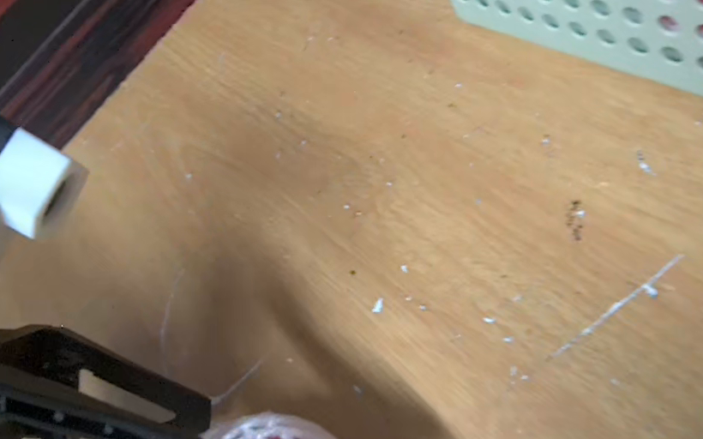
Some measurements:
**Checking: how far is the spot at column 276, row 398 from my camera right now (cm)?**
27

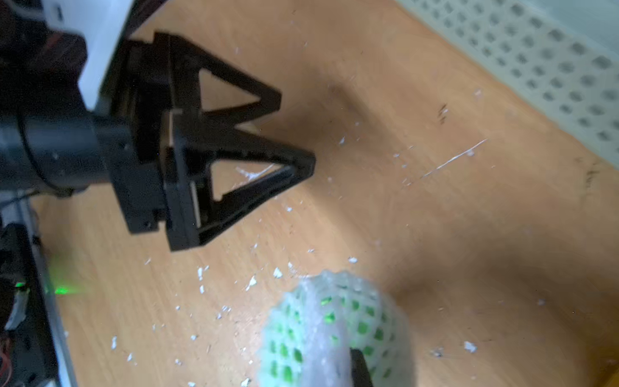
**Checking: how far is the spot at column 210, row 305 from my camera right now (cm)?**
27

